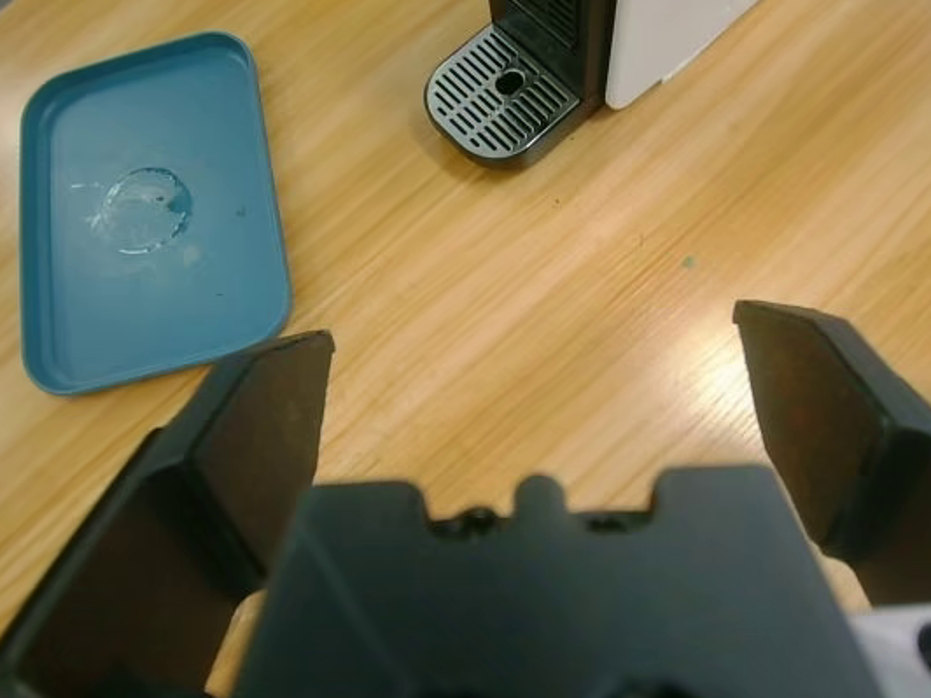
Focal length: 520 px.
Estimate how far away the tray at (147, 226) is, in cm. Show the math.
Actual span ≈ 17.2 cm
Edges: (20, 232), (274, 191)
Span in the image = √((274 − 20)² + (232 − 191)²) = 257 px
Depth = focal length × actual span ÷ span in the image = 520 × 17.2 ÷ 257 = 34.8 cm
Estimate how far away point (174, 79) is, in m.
0.364
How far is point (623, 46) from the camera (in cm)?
28.9
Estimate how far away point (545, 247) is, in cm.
33.1
